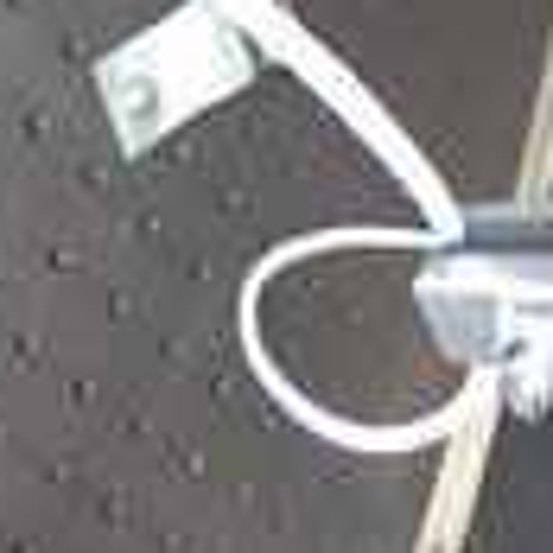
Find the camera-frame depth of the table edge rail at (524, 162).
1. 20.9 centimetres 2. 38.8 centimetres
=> 2.
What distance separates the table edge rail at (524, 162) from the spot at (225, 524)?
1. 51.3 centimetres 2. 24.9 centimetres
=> 2.
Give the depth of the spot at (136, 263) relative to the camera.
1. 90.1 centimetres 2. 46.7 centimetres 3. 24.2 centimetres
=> 3.
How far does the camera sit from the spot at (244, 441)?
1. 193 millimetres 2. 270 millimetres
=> 2.
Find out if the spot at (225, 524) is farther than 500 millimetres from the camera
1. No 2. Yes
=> 1.
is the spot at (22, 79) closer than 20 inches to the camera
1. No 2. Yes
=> 2.
